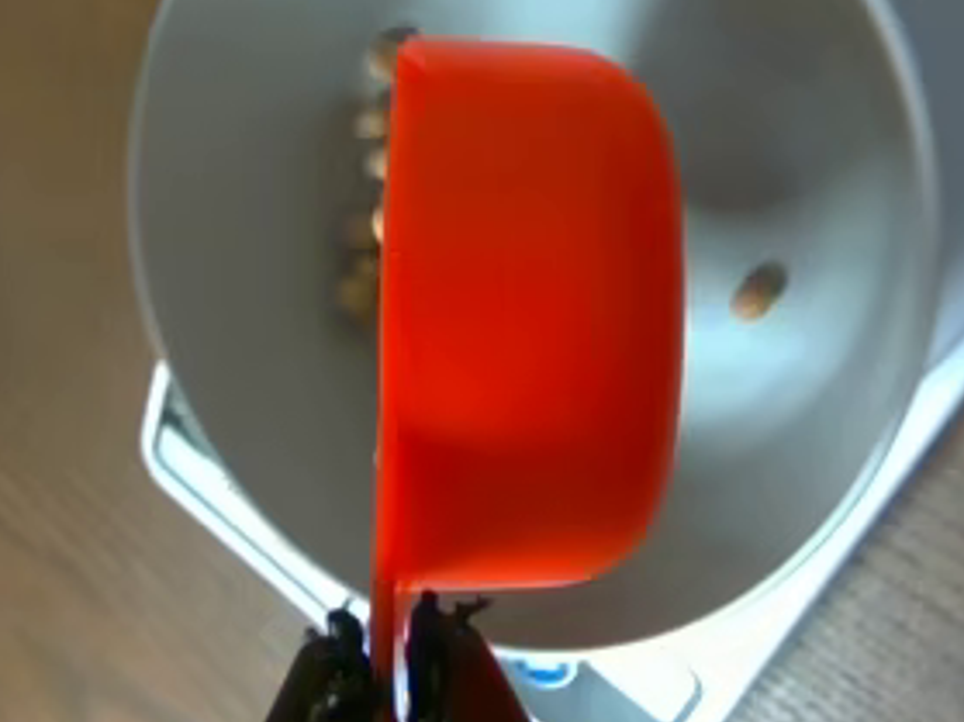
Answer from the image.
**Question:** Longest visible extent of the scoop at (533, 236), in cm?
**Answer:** 5.4 centimeters.

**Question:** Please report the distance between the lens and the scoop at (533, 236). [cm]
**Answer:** 10.7 centimeters.

